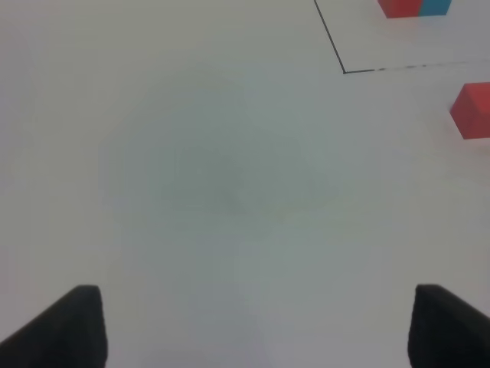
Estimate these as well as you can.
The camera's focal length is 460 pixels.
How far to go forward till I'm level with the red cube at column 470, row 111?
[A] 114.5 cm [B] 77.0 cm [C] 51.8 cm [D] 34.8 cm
D
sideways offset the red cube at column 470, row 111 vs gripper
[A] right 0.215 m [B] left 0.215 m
A
